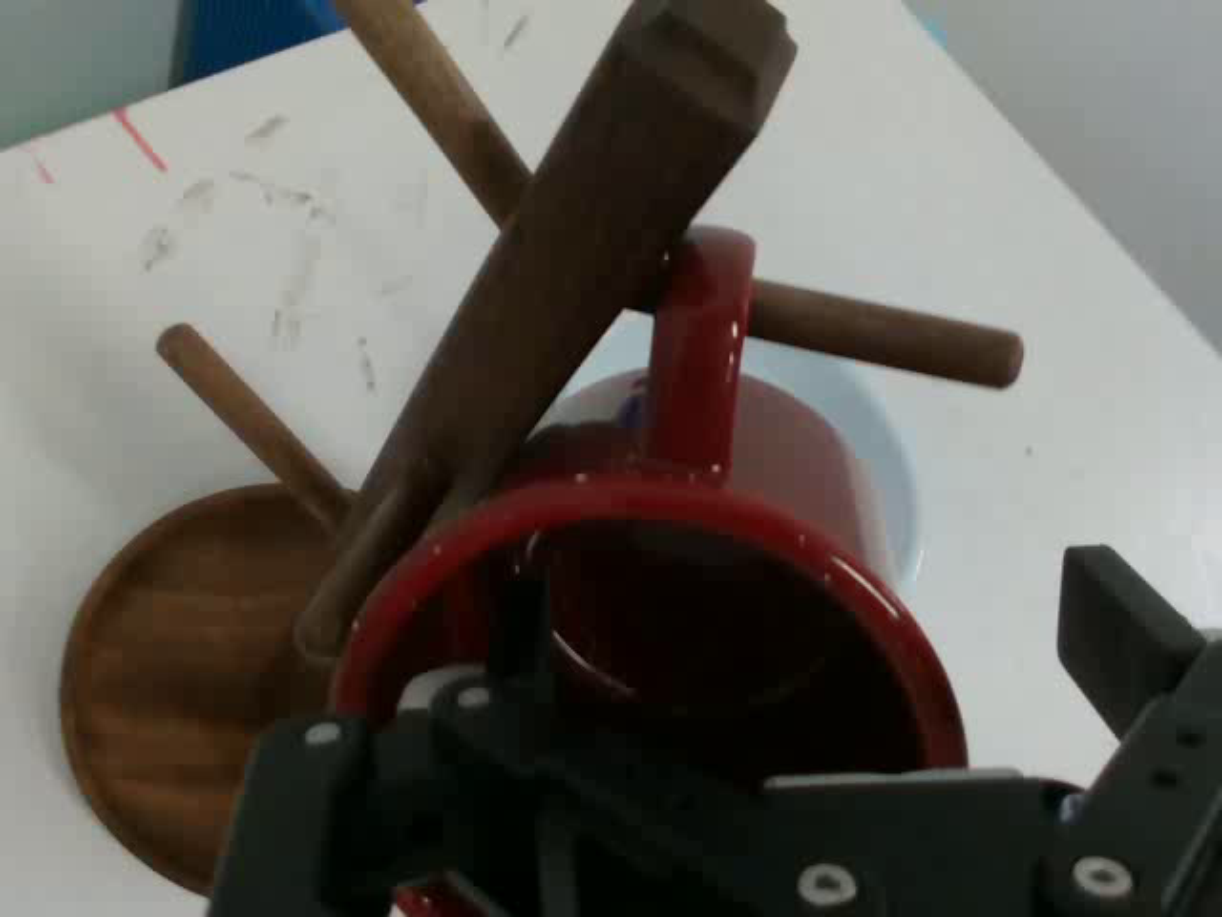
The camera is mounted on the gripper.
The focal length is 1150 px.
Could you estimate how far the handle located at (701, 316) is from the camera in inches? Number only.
7.0
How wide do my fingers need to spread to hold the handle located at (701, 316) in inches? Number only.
0.5
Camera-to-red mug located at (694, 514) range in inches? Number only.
6.4
